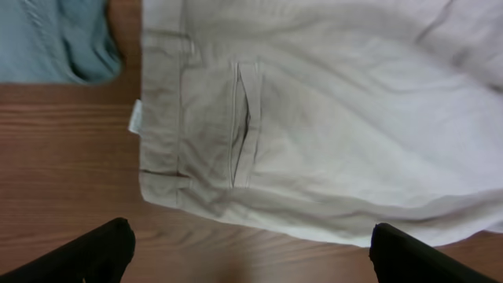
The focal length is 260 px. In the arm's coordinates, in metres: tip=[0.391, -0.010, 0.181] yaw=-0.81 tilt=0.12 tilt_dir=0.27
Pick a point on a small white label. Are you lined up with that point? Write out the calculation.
Small white label: pixel (135, 122)
Spot straight below the gripper: (242, 113)
Gap right in the image ≈ -0.112 m
Gap up in the image ≈ -0.009 m
Image right, in the arm's axes = (cos(yaw), sin(yaw)) = (cos(-0.81), sin(-0.81)) = (0.689, -0.724)
Image up, in the arm's axes = (-sin(yaw), cos(yaw)) = (0.724, 0.689)
Move = gap right × image right + gap up × image up = -0.112 × (0.689, -0.724) + (-0.009) × (0.724, 0.689) = (-0.084, 0.075) m
Target = tip + move = (0.391, -0.010) + (-0.084, 0.075) = (0.307, 0.065) m
Distance to move = √((-0.084)² + 0.075²) = 0.113 m
Lined up (within 0.02 m)? 0.113 ≥ 0.02, so no
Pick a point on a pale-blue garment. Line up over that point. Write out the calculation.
Pale-blue garment: pixel (58, 49)
Spot straight below the gripper: (242, 113)
Gap right in the image ≈ -0.147 m
Gap up in the image ≈ 0.063 m
Image right, in the arm's axes = (cos(yaw), sin(yaw)) = (cos(-0.81), sin(-0.81)) = (0.689, -0.724)
Image up, in the arm's axes = (-sin(yaw), cos(yaw)) = (0.724, 0.689)
Move = gap right × image right + gap up × image up = -0.147 × (0.689, -0.724) + 0.063 × (0.724, 0.689) = (-0.056, 0.150) m
Target = tip + move = (0.391, -0.010) + (-0.056, 0.150) = (0.335, 0.140) m
Distance to move = √((-0.056)² + 0.150²) = 0.160 m
Already lined up (within 0.02 m)? 0.160 ≥ 0.02, so no
